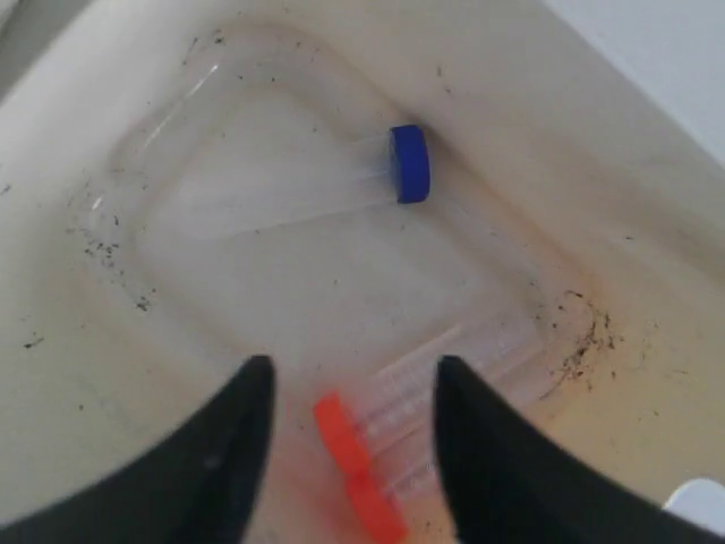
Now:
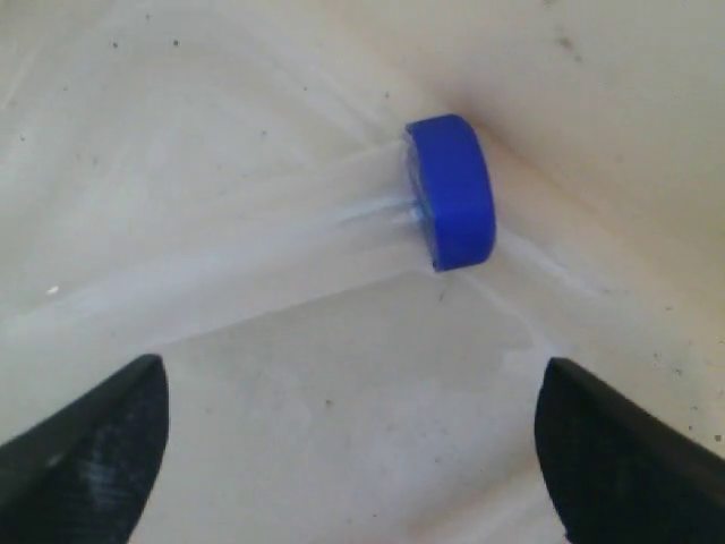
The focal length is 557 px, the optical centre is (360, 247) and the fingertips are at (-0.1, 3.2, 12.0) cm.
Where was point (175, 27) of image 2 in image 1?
[273, 71]
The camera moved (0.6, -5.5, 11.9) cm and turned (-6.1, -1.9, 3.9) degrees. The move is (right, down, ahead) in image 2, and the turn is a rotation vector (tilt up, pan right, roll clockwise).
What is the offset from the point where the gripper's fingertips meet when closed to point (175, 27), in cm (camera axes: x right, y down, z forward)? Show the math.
Match in image 1: (273, 71)
Lens distortion: small
With the camera's turn undone = (273, 71) rotated by (6.1, 1.9, -3.9) degrees = (275, 10)
Parallax in x = 275 − 175 = 100 px
Pixels from centre = 275 − 360 = -85 px
Depth = (focal length × move right − pixels from centre × move ahead) ÷ parallax = (557 × 0.6 − (-85) × 11.9) ÷ 100 = (334.2 − (-1011.5)) ÷ 100 = 1345.7 ÷ 100 = 13.5 cm
Right of the camera = (x − centre x) × depth ÷ focal length = (175 − 360) × 13.5 ÷ 557 = -4.5 cm
Down from the camera = (y − centre y) × depth ÷ focal length = (27 − 247) × 13.5 ÷ 557 = -5.3 cm
From the fingertips = (right, down, depth) − fingertips = (-4.5, -5.3, 13.5) − (-0.1, 3.2, 12.0) = (-4.4, -8.5, 1.5) cm
Between the fingers? no
